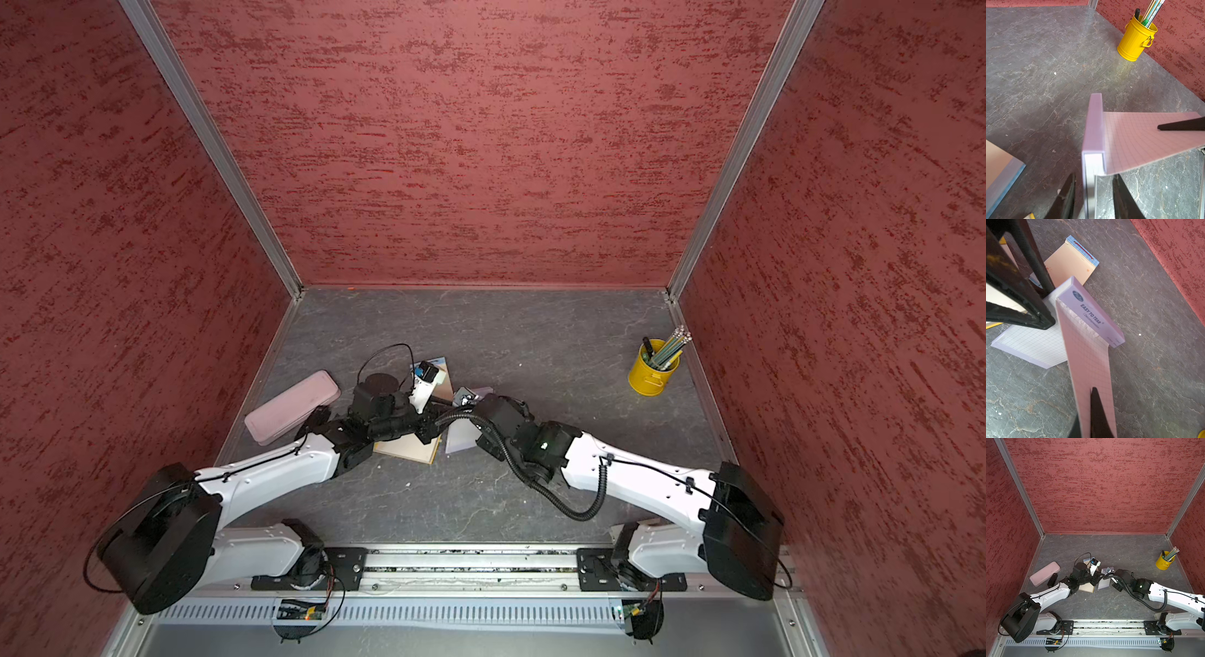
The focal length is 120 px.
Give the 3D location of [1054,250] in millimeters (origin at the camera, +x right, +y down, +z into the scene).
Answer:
(-97, -172, 281)

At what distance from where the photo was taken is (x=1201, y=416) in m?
0.363

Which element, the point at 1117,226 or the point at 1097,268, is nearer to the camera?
the point at 1097,268

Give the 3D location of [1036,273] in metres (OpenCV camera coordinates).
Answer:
(-0.051, -0.044, 0.102)

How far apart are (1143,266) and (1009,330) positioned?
0.428m

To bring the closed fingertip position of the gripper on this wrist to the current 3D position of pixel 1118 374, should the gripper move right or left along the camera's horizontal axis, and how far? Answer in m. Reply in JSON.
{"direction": "right", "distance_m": 0.055}

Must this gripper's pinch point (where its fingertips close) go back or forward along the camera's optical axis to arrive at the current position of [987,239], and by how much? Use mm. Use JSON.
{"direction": "back", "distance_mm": 44}

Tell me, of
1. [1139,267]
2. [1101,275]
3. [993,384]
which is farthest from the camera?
[1139,267]

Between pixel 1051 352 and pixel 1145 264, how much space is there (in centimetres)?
41.5

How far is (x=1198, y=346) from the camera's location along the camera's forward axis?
442 mm

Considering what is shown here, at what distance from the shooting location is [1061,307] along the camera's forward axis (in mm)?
97

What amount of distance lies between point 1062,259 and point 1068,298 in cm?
22.4

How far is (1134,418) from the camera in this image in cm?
26.8

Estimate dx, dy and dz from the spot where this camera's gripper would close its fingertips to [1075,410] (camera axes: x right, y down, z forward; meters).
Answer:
(-0.032, 0.087, 0.124)

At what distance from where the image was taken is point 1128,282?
36.4 cm

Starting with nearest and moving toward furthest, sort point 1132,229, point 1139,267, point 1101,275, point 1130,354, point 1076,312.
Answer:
point 1076,312
point 1130,354
point 1101,275
point 1139,267
point 1132,229

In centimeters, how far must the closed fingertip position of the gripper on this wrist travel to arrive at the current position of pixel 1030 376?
15.0

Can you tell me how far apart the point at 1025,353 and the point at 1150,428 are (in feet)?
0.983

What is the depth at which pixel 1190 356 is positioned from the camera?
40.8 cm

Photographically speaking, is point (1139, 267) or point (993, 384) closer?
point (993, 384)

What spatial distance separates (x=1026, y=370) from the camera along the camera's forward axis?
0.201 m

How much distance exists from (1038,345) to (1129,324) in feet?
0.787

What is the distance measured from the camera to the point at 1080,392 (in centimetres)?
7.6

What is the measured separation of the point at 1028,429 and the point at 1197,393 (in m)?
0.444

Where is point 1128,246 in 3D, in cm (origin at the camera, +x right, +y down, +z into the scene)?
(10.6, -25.2, 40.6)

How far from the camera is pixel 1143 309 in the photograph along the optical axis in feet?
1.199

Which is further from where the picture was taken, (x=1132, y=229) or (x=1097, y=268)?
(x=1132, y=229)
